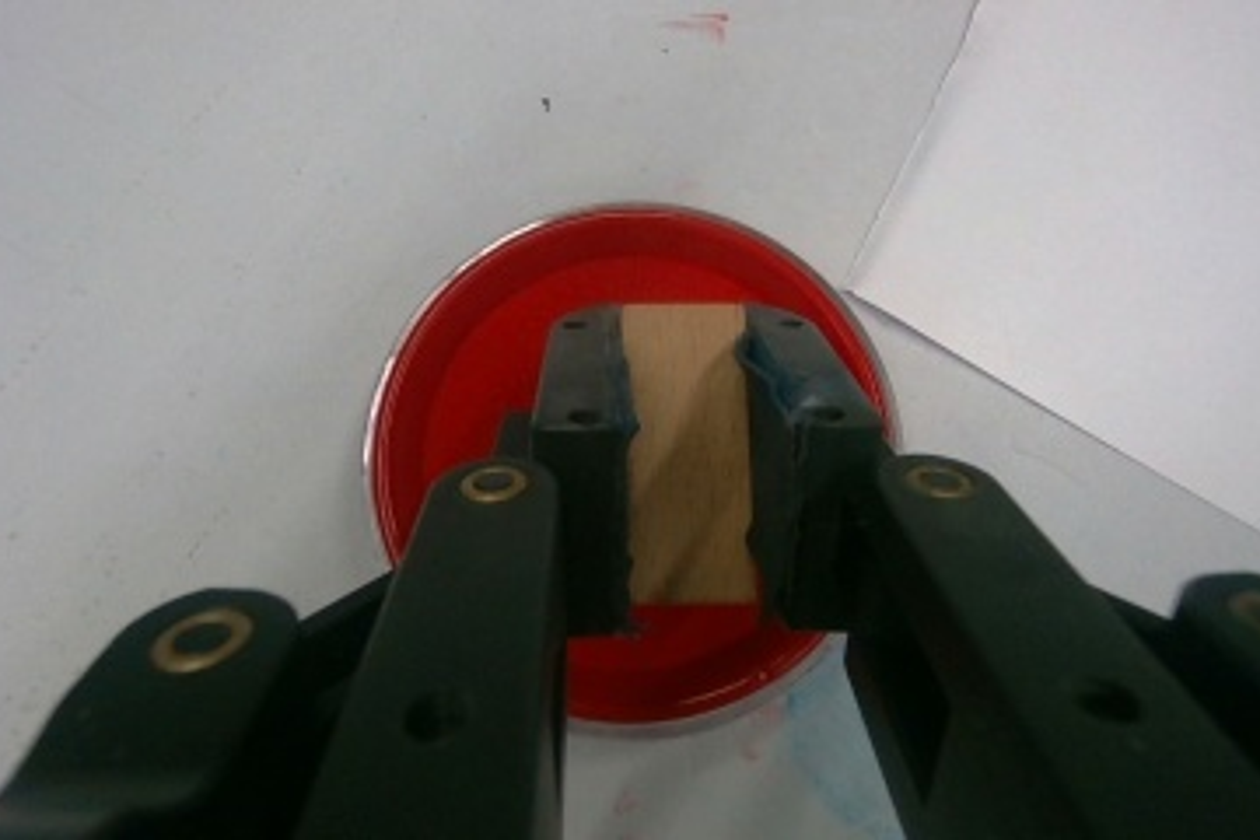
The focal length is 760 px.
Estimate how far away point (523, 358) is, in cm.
11.6
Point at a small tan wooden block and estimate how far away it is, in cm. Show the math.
Pixel: (691, 446)
Endpoints: (685, 304), (693, 598)
Apparent size = √((693 − 685)² + (598 − 304)²) = 294 px
Actual size ≈ 3.9 cm
Depth = focal length × actual size / apparent size = 760 × 3.9 / 294 = 10.1 cm
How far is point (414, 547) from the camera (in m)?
0.068
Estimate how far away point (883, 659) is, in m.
0.079
